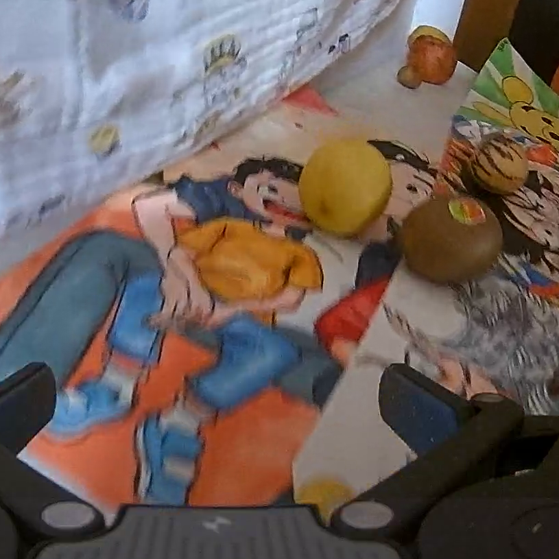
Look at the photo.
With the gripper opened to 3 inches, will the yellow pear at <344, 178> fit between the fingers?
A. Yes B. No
A
